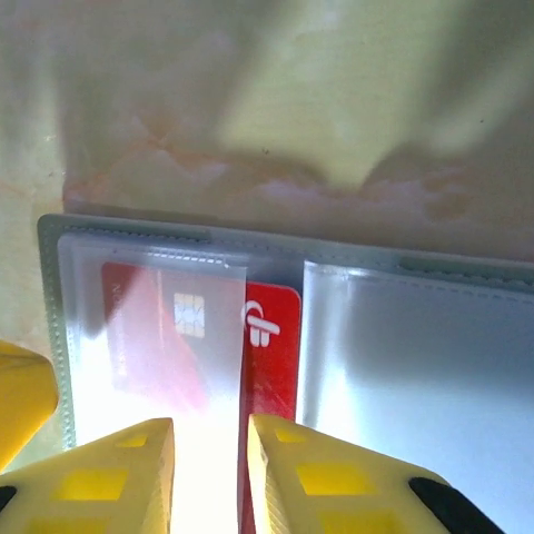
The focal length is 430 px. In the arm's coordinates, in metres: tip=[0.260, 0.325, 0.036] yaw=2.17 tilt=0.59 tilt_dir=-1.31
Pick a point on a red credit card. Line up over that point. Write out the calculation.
Red credit card: at (274, 325)
Going straight down, the gripper lands at: (241, 407)
Offset right in the picture ≈ 0.008 m
Offset up in the picture ≈ 0.022 m
Picture right, in the arm's axes = (cos(yaw), sin(yaw)) = (cos(2.17), sin(2.17)) = (-0.564, 0.826)
Picture up, in the arm's axes = (-sin(yaw), cos(yaw)) = (-0.826, -0.564)
Move = offset right × picture right + offset up × picture up = 0.008 × (-0.564, 0.826) + 0.022 × (-0.826, -0.564) = (-0.023, -0.006) m
Target = tip + move = (0.260, 0.325) + (-0.023, -0.006) = (0.237, 0.319) m
Length of the move = √((-0.023)² + (-0.006)²) = 0.024 m
Lined up before the move (within 0.02 m)? 0.024 ≥ 0.02, so no
